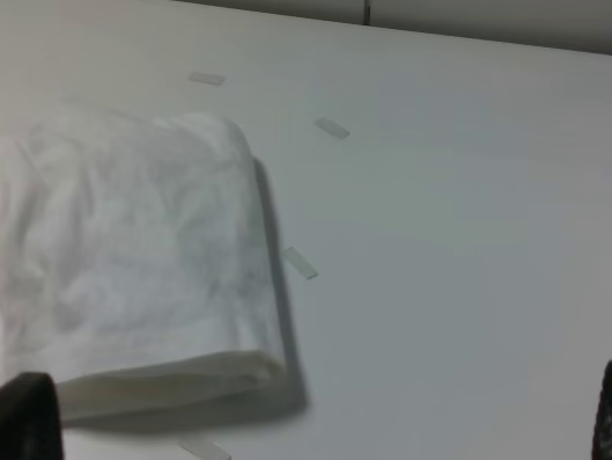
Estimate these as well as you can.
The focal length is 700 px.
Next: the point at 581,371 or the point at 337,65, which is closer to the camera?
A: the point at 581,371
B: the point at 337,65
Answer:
A
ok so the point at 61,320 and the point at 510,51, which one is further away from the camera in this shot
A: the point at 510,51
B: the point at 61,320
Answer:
A
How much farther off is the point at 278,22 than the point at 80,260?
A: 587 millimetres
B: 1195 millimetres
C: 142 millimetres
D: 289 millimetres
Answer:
D
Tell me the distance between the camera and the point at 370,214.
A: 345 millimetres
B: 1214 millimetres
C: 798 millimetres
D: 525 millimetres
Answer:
D
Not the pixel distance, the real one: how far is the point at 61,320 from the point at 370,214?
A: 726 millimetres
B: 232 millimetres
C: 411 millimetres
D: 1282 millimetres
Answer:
B
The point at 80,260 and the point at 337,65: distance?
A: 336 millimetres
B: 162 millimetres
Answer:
A
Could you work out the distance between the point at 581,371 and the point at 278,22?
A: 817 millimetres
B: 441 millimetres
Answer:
B
